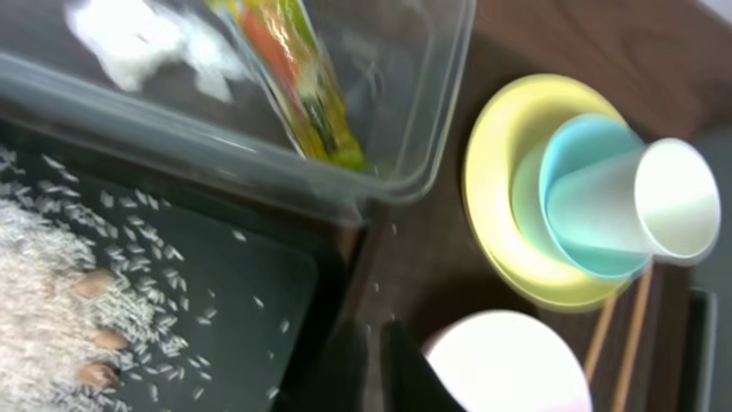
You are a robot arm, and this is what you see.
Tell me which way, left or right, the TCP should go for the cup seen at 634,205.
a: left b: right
b
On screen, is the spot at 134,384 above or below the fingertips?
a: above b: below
b
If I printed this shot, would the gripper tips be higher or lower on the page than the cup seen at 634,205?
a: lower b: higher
a
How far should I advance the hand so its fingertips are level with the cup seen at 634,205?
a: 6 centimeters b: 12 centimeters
b
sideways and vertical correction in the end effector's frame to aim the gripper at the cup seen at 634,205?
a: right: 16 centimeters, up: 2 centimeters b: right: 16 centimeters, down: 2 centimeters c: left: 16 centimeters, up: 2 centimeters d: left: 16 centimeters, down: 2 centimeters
b
